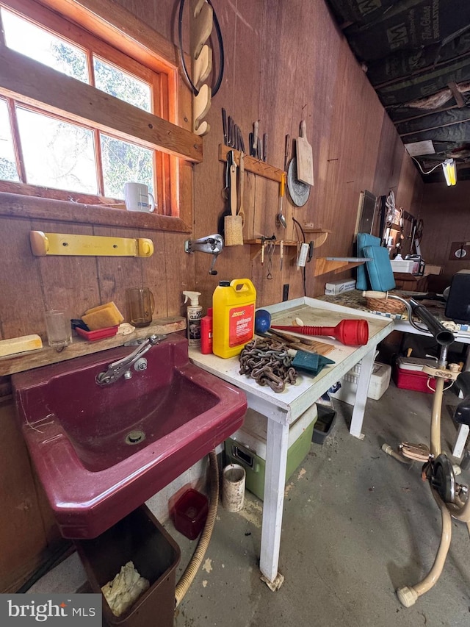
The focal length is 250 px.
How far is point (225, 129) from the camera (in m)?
1.168
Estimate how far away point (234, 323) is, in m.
0.964
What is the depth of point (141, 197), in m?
0.880
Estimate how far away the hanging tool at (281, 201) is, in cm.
160.1
